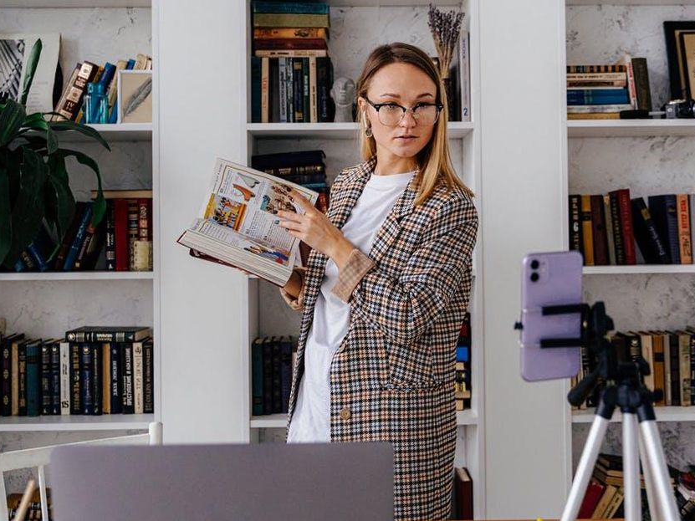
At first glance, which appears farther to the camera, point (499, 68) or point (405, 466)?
point (499, 68)

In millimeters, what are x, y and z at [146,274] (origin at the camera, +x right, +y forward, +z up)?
(-673, 2158, -48)

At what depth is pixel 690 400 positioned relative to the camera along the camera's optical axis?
7.37 ft

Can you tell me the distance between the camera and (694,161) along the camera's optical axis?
8.05ft

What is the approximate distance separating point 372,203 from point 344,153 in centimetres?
88

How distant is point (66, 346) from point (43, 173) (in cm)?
66

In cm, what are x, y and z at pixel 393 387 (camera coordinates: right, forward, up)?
(11, 151, -30)

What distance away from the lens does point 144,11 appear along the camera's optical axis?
2459 millimetres

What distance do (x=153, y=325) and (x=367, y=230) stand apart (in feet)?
3.53

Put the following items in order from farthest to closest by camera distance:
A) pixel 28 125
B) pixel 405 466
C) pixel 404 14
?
pixel 404 14 → pixel 28 125 → pixel 405 466

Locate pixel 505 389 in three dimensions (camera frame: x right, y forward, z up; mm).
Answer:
(531, 2152, -433)

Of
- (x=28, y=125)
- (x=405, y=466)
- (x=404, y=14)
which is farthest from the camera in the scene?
(x=404, y=14)

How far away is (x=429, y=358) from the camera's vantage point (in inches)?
60.6

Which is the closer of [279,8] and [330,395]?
[330,395]

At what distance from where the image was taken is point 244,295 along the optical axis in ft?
7.06

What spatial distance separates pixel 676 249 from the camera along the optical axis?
2.24 m

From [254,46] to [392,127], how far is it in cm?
90

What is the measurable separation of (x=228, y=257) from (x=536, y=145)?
3.80 ft

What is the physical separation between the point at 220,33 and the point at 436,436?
147 cm

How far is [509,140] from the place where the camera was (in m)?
2.14

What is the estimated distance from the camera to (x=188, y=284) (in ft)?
7.04

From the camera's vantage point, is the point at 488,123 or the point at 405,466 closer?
the point at 405,466

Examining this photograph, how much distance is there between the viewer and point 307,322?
1586mm
